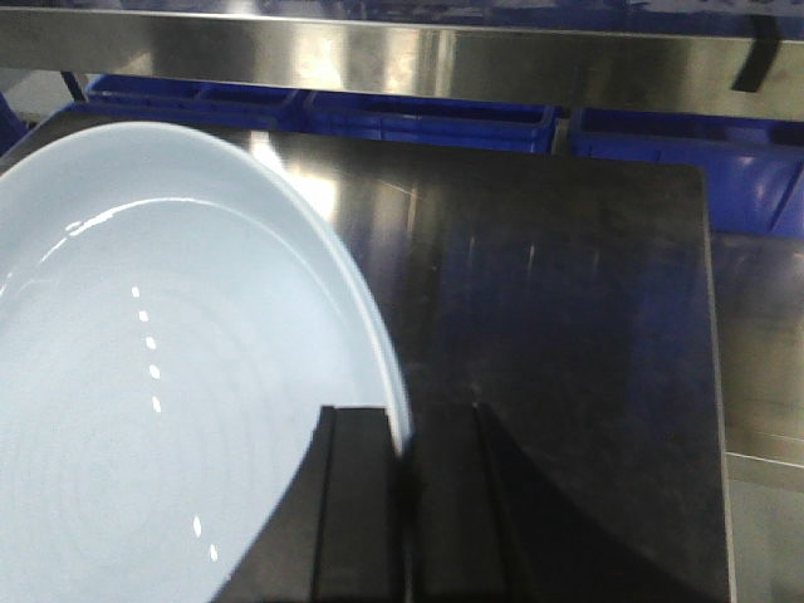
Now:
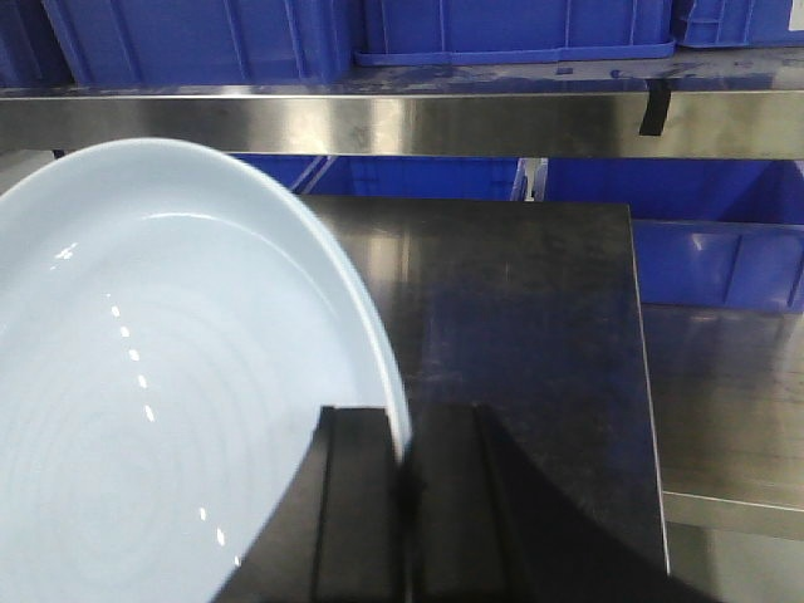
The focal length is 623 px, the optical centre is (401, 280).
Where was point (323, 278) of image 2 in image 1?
moved
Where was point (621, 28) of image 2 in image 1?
out of view
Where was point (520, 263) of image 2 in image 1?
[572, 247]
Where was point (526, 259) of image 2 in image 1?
[579, 242]
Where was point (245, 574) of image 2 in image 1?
on the gripper
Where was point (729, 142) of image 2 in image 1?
out of view
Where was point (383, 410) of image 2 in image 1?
on the gripper
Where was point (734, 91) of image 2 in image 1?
out of view
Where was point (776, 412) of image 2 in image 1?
out of view
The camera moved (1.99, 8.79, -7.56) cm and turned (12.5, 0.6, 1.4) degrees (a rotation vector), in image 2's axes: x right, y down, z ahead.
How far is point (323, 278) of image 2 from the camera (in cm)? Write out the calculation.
Same point in image 1: it moved, so can't triangulate
Depth ≈ 14.1 cm
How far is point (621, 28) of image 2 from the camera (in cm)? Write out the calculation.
Same point in image 1: out of view, so can't triangulate
Depth ≈ 66.6 cm
